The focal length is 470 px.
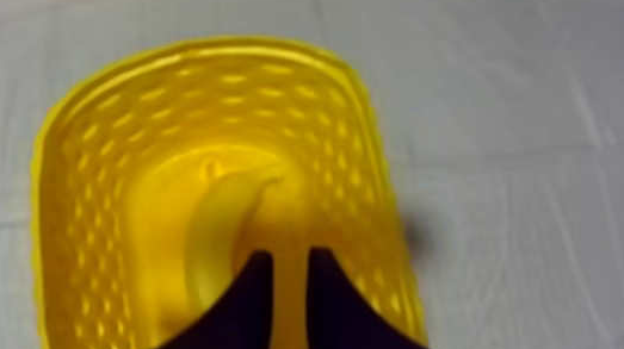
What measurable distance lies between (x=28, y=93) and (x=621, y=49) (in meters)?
0.573

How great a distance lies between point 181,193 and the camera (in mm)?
307

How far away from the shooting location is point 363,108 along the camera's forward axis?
241 millimetres

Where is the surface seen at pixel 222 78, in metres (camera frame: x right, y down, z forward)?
(-0.051, -0.055, 0.257)

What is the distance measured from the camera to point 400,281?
218mm

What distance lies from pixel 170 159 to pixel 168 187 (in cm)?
2.0

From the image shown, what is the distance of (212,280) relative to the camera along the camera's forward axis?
28.4 centimetres

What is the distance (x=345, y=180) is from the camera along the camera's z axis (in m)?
0.274

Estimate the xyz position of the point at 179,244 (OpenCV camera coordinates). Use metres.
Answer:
(-0.088, 0.047, 0.297)

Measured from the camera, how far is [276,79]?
0.259 metres

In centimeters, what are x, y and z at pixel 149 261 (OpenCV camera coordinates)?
(-10.7, 5.7, 29.0)

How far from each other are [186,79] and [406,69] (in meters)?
0.186

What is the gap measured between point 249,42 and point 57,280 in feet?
0.511

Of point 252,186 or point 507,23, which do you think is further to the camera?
point 507,23

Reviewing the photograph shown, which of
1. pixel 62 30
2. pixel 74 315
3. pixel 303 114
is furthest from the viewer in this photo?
pixel 62 30

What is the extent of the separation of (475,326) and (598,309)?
0.391 ft

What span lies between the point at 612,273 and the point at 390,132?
0.748ft

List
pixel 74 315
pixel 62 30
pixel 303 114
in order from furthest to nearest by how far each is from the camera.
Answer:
pixel 62 30, pixel 303 114, pixel 74 315

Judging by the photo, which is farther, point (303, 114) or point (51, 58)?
point (51, 58)

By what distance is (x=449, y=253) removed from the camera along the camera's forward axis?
318 millimetres

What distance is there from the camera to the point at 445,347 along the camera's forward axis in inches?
11.66

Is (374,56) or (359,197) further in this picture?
(374,56)

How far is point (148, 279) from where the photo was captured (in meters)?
0.285
